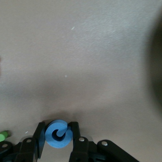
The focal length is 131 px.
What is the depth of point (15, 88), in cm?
15.3
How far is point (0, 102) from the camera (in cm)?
15.6
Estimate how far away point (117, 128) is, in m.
0.15
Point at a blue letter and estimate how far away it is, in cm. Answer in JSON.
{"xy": [57, 134], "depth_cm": 14.9}
